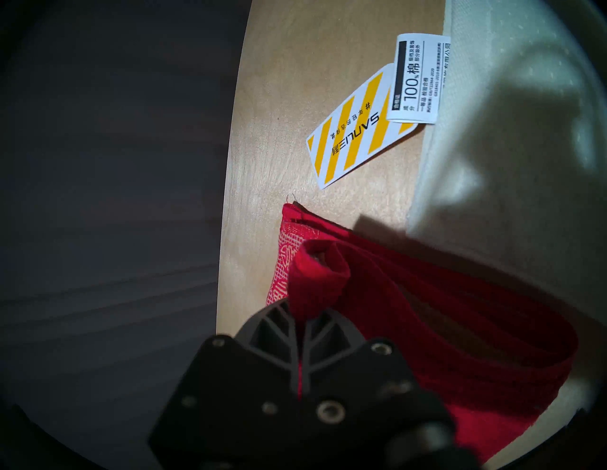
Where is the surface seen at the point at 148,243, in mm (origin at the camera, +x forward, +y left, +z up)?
(712, 493, -34)

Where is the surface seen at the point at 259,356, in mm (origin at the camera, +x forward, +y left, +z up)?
(73, 13, -40)

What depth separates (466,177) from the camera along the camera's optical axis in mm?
86

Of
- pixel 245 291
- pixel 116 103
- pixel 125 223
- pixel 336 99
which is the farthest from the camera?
pixel 125 223

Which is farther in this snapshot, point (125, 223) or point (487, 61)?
point (125, 223)

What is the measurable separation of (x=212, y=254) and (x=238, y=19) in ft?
2.68

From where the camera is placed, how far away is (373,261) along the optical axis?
0.12 metres

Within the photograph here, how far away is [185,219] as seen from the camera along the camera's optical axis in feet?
2.53

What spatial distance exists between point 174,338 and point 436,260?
1.07 m

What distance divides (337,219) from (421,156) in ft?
0.21

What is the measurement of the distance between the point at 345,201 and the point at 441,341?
91 mm

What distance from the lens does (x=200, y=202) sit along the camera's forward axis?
79.2 cm

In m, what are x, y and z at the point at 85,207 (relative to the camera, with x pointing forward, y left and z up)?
(0.548, 0.593, 0.073)

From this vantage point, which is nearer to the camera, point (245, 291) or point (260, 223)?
point (260, 223)

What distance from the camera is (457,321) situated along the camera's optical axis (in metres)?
0.10

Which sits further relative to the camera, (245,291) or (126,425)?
(126,425)

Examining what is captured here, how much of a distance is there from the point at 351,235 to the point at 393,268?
0.112 feet

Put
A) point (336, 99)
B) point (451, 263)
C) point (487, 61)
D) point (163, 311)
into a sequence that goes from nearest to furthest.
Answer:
point (487, 61) < point (451, 263) < point (336, 99) < point (163, 311)

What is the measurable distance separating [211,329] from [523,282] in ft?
3.75

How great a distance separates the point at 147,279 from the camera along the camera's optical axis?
0.74 metres

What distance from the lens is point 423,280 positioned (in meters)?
0.11

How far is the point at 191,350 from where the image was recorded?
38.57 inches

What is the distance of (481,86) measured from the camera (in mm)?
75
